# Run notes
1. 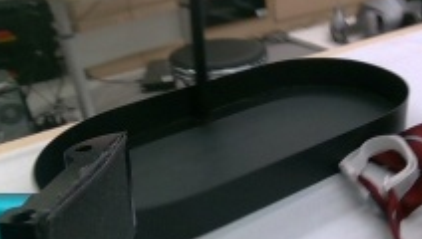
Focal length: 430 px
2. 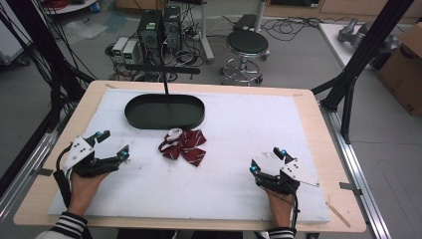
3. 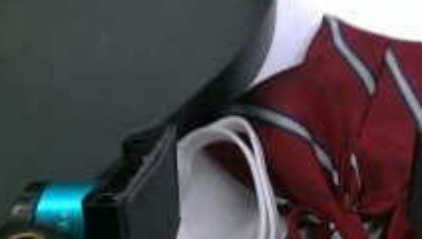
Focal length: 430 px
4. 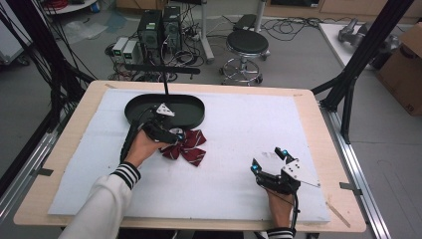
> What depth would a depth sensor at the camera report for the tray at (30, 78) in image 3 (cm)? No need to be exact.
19 cm
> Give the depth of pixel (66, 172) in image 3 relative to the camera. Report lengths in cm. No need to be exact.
17 cm
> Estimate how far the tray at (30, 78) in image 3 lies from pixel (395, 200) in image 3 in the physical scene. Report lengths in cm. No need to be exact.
15 cm
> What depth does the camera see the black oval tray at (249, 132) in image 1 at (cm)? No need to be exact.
37 cm
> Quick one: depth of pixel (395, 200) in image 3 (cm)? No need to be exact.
14 cm
